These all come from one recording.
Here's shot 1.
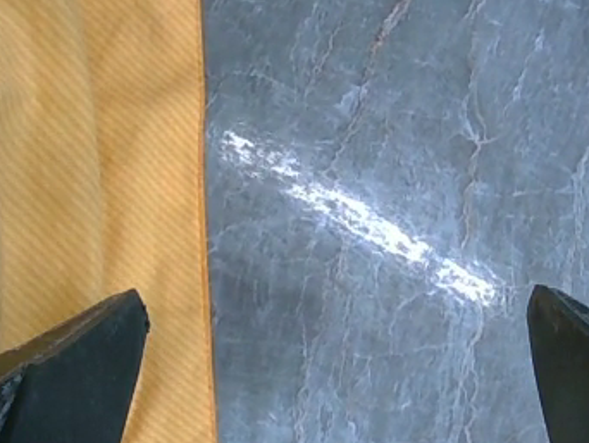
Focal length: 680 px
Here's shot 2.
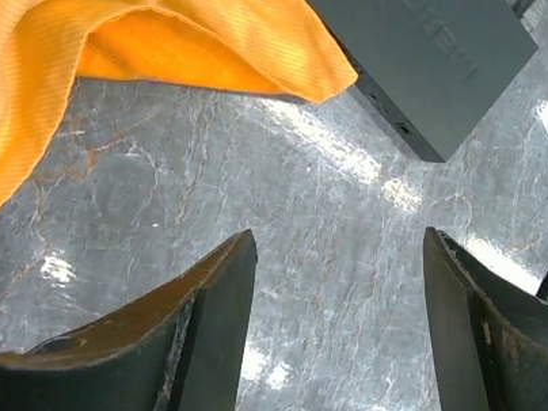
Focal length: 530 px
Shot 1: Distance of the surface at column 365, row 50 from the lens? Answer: 23.0 centimetres.
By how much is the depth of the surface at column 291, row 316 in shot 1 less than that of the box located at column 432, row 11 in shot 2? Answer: 6.4 centimetres.
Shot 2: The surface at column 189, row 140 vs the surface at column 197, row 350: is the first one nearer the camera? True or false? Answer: False.
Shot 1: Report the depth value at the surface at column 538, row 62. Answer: 24.8 centimetres.
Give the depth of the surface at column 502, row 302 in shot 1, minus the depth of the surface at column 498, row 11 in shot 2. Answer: -5.7 centimetres.
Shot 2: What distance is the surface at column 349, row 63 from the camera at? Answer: 28.3 centimetres.
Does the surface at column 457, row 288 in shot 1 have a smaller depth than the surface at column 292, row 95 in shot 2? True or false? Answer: True.
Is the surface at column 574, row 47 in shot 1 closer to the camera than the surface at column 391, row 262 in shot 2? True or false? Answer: True.
